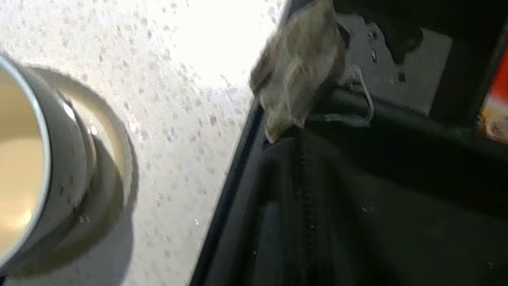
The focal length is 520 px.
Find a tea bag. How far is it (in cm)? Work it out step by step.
Location: (298, 70)
Opposite edges: (250, 84), (346, 48)
Size in pixels = √((346 − 250)² + (84 − 48)²) = 103 px
Actual size ≈ 3.9 cm
Distance from the camera = focal length × actual size ÷ size in pixels = 520 × 3.9 ÷ 103 = 19.7 cm
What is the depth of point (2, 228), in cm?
25.0
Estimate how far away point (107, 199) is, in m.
0.265
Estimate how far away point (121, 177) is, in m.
0.267
